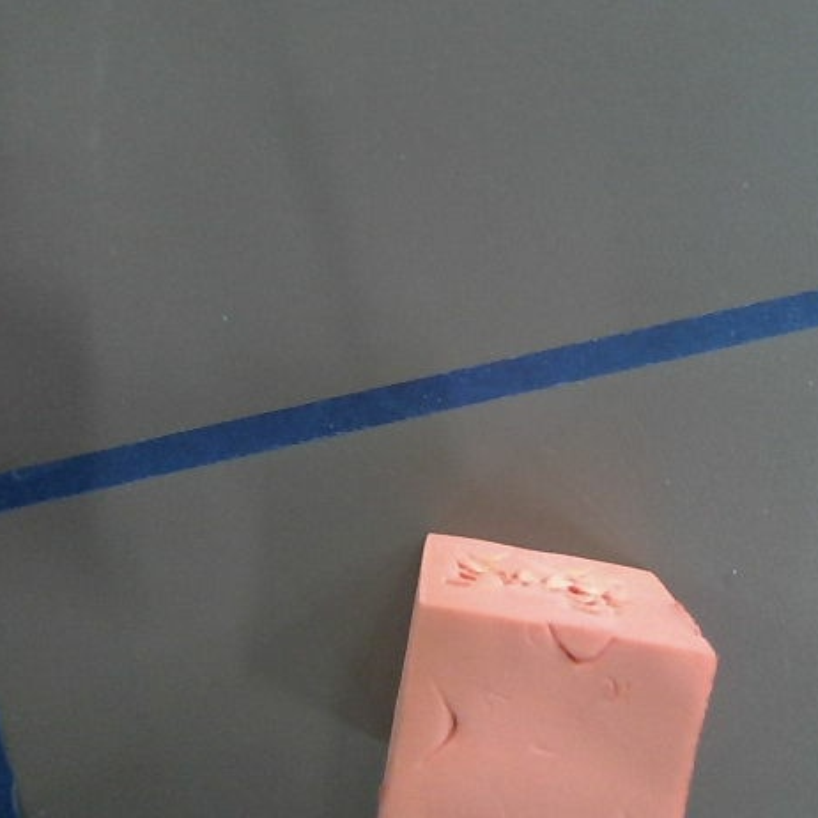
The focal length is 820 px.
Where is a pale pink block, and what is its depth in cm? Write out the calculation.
Pixel: (558, 671)
Edge pixels: (402, 673), (700, 726)
Size in pixels = sqrt((700 - 402)**2 + (726 - 673)**2) = 303 px
Actual size ~ 5.9 cm
Depth = focal length * actual size / size in pixels = 820 * 5.9 / 303 = 16.0 cm
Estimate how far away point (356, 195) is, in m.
0.210
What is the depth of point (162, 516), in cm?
21.3
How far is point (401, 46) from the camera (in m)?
0.208
